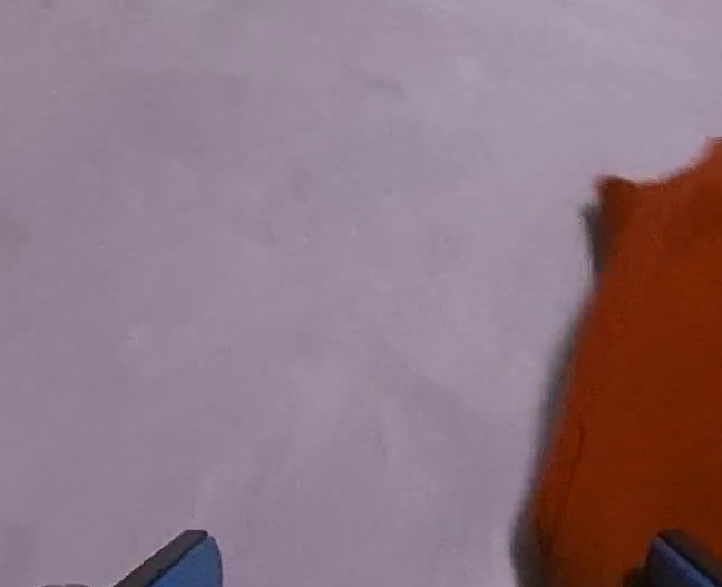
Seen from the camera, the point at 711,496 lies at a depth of 0.168 m.
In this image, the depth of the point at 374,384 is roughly 0.206 m.
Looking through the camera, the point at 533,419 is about 0.204 m away.
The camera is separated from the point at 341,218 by 0.254 m.
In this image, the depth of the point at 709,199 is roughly 0.260 m.
